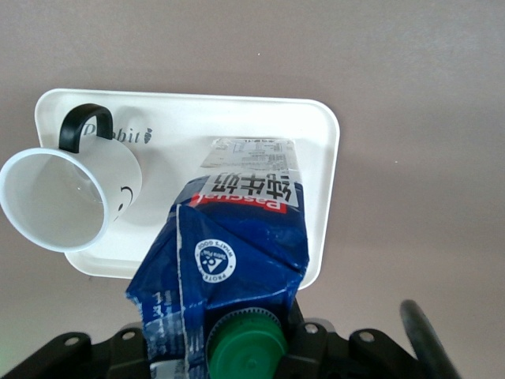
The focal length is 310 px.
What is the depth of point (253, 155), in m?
0.211
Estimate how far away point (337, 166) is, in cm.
31.9
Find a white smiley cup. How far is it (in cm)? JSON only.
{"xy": [64, 193], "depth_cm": 31.2}
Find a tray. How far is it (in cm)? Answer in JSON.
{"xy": [169, 129], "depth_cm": 31.1}
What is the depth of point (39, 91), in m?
0.309
